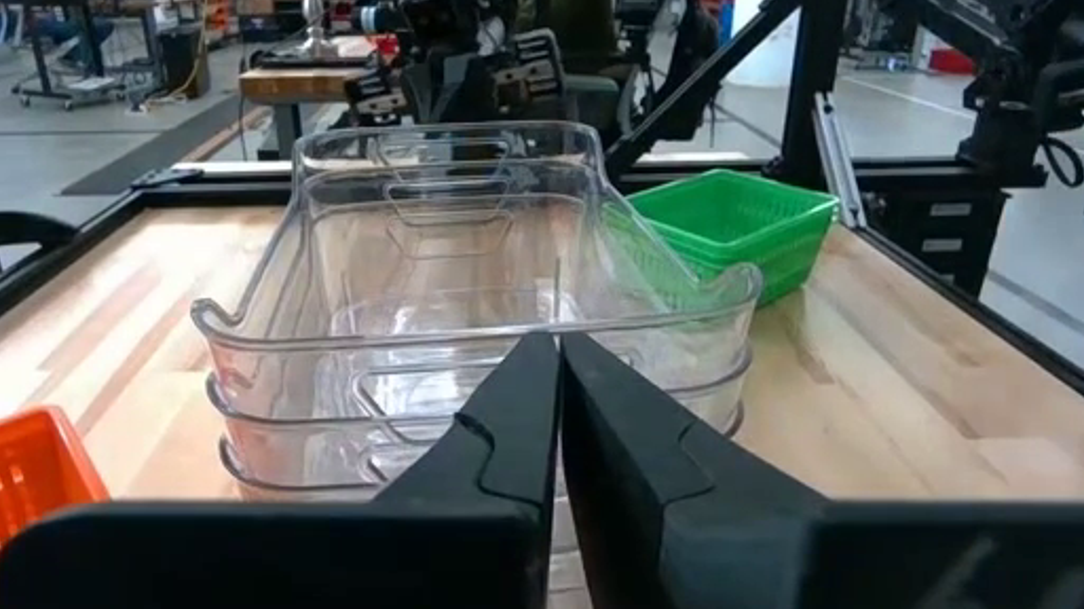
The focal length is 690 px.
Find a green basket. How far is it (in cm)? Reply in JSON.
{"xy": [732, 218], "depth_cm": 60.1}
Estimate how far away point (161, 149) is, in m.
4.06
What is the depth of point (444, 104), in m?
0.56
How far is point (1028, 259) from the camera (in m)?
2.73
